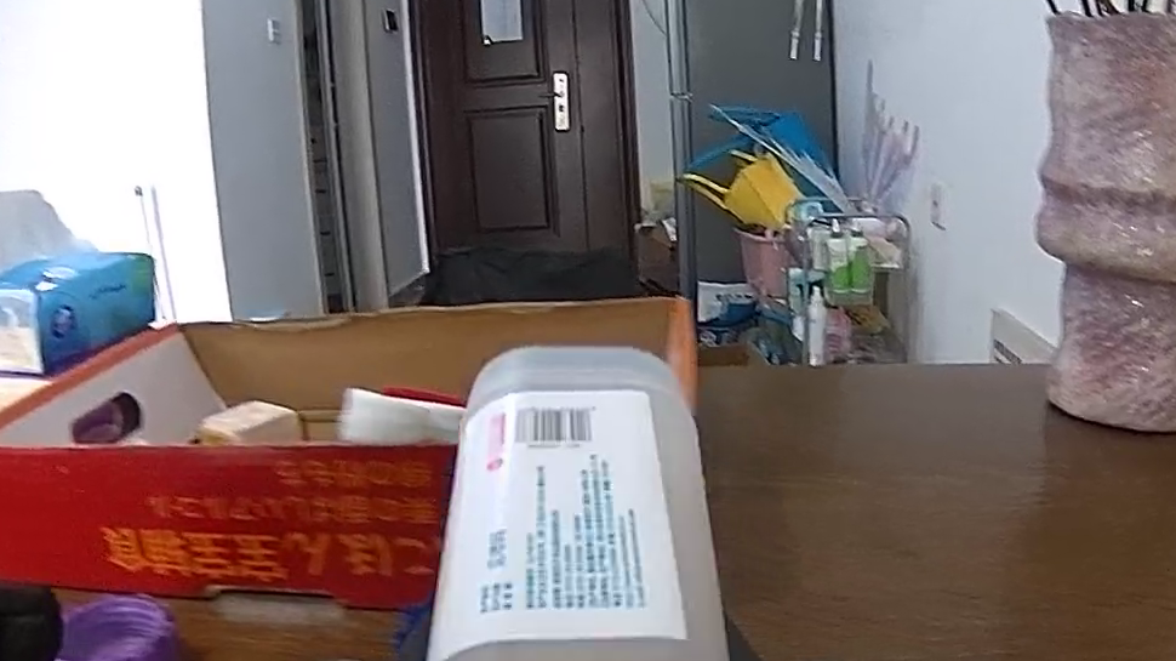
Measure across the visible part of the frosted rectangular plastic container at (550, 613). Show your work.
Real size ≈ 3.4 cm
Edge pixels: (434, 613), (721, 613)
Apparent size = 721 - 434 = 287 px
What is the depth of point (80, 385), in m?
0.436
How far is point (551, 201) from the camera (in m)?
4.686
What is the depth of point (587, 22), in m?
4.341
